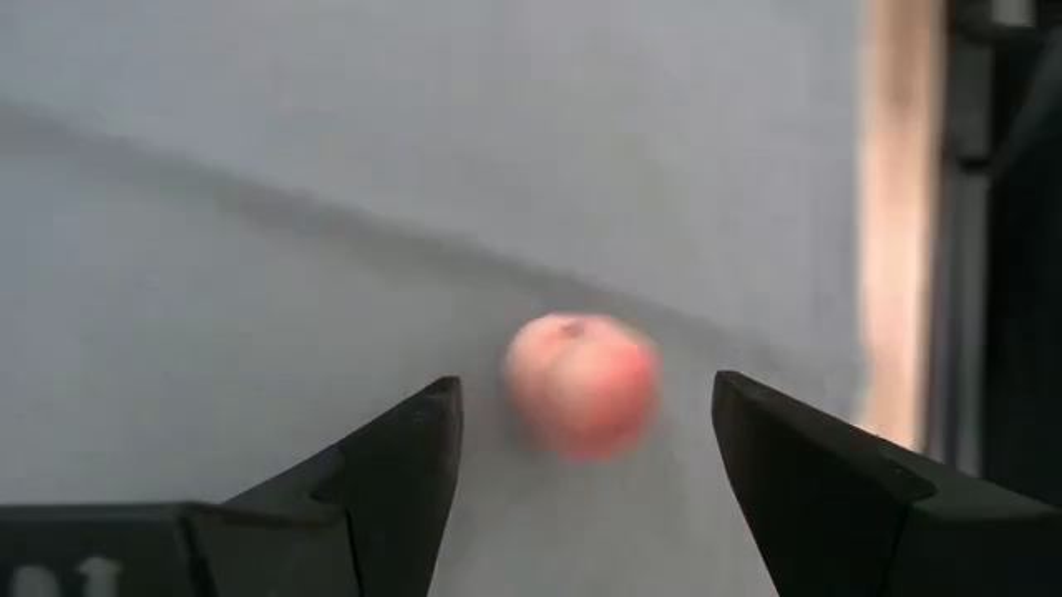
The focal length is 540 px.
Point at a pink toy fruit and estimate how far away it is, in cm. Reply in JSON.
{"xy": [579, 385], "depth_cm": 11.1}
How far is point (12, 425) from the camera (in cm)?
9.6
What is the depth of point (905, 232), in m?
0.170
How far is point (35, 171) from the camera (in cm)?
10.4
